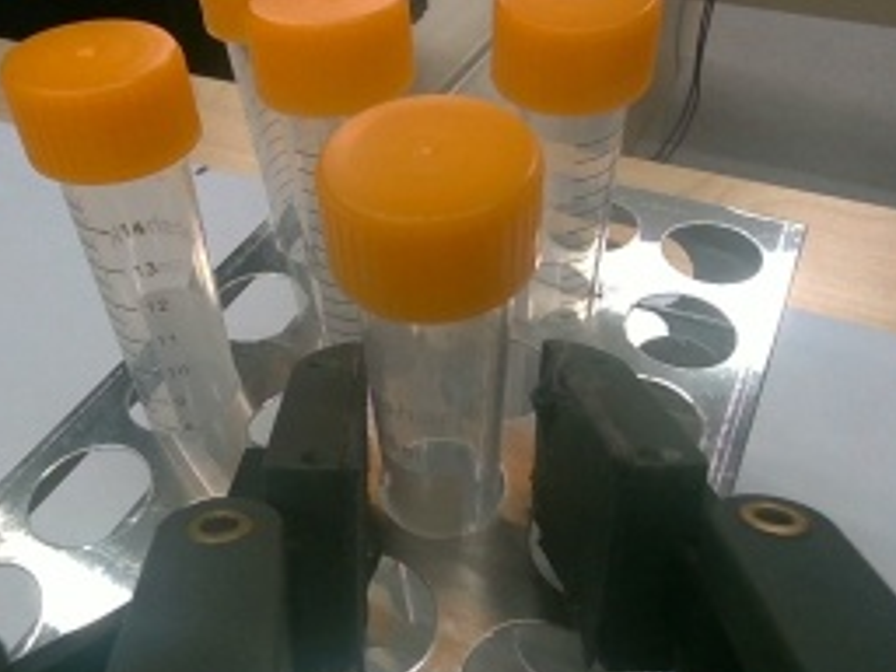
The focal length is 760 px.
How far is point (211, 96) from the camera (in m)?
0.396
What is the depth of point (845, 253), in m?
0.284
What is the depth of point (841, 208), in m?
0.303
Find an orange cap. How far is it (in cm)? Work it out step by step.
Position in the image: (96, 82)
Endpoints: (17, 129), (186, 73)
Span in pixels = √((186 − 17)² + (129 − 73)²) = 178 px
True span ≈ 2.0 cm
Depth = focal length × true span ÷ span in pixels = 760 × 2.0 ÷ 178 = 8.5 cm
